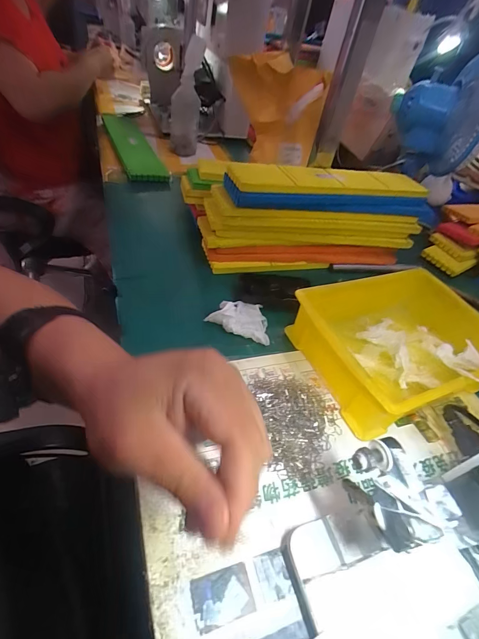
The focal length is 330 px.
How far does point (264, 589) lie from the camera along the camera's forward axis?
25.5cm

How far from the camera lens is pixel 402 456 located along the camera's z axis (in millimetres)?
207

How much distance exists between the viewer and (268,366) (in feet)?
1.33

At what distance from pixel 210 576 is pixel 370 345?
31.5cm

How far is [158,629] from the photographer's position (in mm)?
228

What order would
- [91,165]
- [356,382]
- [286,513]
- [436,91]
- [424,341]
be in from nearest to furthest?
[286,513], [356,382], [424,341], [436,91], [91,165]

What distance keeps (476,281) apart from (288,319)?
1.403 feet

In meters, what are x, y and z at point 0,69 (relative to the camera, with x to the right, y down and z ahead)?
(-0.513, -0.535, 0.704)

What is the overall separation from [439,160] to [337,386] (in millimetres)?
571

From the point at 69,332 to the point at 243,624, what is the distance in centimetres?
24.7

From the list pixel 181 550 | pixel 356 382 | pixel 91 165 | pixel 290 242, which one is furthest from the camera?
pixel 91 165

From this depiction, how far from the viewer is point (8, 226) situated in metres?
0.93

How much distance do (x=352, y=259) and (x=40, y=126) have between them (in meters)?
0.79

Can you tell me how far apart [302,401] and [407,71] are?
107.4cm

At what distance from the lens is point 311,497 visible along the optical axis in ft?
1.01

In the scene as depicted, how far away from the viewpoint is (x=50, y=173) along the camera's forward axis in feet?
2.91

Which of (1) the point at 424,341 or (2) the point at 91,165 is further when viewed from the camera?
(2) the point at 91,165

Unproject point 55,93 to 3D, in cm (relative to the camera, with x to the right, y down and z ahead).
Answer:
(-39.1, -48.1, 69.7)

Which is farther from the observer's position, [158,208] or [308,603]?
[158,208]

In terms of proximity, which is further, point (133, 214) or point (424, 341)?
point (133, 214)

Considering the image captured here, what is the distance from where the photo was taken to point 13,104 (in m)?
0.75

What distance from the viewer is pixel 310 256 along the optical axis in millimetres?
553

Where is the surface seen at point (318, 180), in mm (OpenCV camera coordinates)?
(117, -206, 486)
